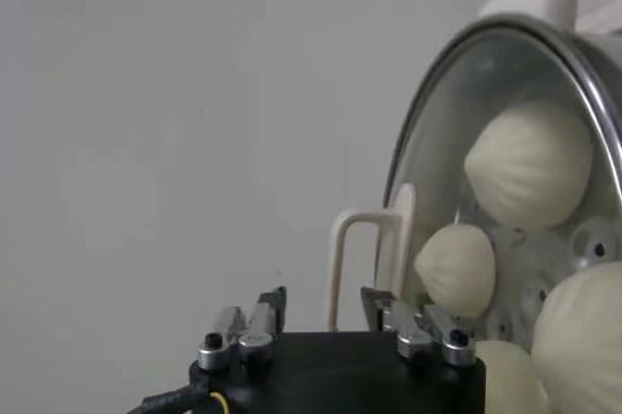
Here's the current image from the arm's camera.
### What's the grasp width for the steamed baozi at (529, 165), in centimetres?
approx. 6.6 centimetres

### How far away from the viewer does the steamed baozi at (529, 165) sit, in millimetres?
approx. 210 millimetres

